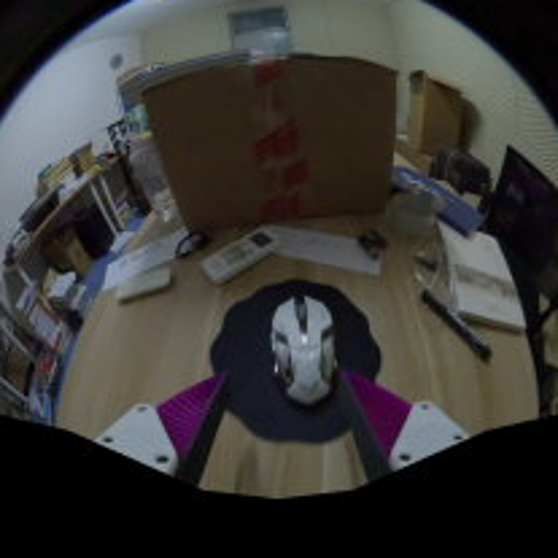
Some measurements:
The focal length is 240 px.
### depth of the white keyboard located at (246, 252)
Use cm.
37.5

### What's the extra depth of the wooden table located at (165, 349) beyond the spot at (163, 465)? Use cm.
23.0

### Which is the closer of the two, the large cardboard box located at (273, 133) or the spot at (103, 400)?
spot at (103, 400)

